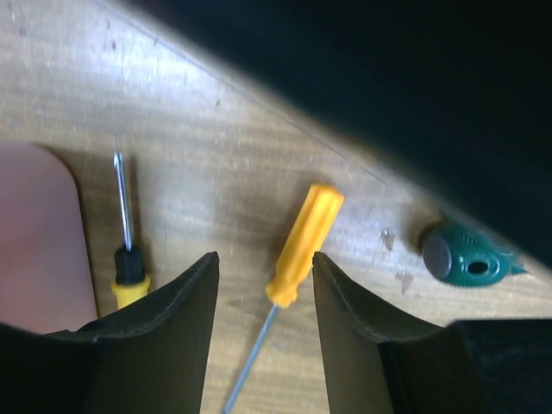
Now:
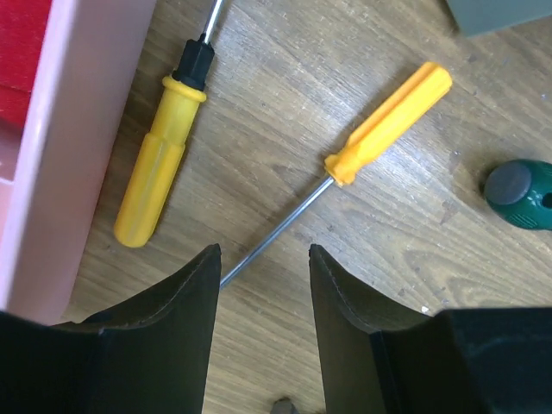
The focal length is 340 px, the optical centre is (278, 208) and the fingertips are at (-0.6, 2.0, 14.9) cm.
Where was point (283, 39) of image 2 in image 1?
[190, 209]
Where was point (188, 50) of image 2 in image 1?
[118, 262]
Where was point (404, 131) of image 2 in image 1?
[321, 243]
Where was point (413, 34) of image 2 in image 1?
[296, 158]
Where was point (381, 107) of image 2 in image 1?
[290, 234]
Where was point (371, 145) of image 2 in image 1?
[294, 271]
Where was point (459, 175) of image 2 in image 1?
[398, 249]
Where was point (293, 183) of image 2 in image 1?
[251, 309]
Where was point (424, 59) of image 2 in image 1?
[316, 174]
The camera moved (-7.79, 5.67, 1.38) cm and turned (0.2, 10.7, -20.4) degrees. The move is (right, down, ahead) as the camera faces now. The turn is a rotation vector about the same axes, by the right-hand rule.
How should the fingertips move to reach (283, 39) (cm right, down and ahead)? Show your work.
Same point in image 1: (190, 209)
Lens distortion: small
With the camera's turn undone = (190, 209) rotated by (-0.2, -10.7, 20.4) degrees = (125, 166)
Disparity in x = 125 − 283 = -158 px
Pixels from centre = 125 − 278 = -153 px
Depth = (focal length × move right − pixels from centre × move ahead) / disparity = (340 × (-7.79) − (-153) × 1.38) / (-158) = (-2648.6 − (-211.14)) / (-158) = -2437.46 / (-158) = 15.4 cm
Right of the camera = (x − centre x) × depth / focal length = (283 − 278) × 15.4 / 340 = 0.2 cm
Down from the camera = (y − centre y) × depth / focal length = (39 − 208) × 15.4 / 340 = -7.7 cm
From the fingertips = (right, down, depth) − fingertips = (0.2, -7.7, 15.4) − (-0.6, 2.0, 14.9) = (0.8, -9.7, 0.5) cm
Is that point where the fingertips would close? no
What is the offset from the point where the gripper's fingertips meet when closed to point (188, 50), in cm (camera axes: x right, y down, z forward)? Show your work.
Same point in image 1: (118, 262)
Lens distortion: small
With the camera's turn undone = (118, 262) rotated by (-0.2, -10.7, 20.4) degrees = (22, 191)
Disparity in x = 22 − 188 = -166 px
Pixels from centre = 22 − 278 = -256 px
Depth = (focal length × move right − pixels from centre × move ahead) / disparity = (340 × (-7.79) − (-256) × 1.38) / (-166) = (-2648.6 − (-353.28)) / (-166) = -2295.32 / (-166) = 13.8 cm
Right of the camera = (x − centre x) × depth / focal length = (188 − 278) × 13.8 / 340 = -3.7 cm
Down from the camera = (y − centre y) × depth / focal length = (50 − 208) × 13.8 / 340 = -6.4 cm
From the fingertips = (right, down, depth) − fingertips = (-3.7, -6.4, 13.8) − (-0.6, 2.0, 14.9) = (-3.1, -8.4, -1.1) cm
Is that point where the fingertips would close? no
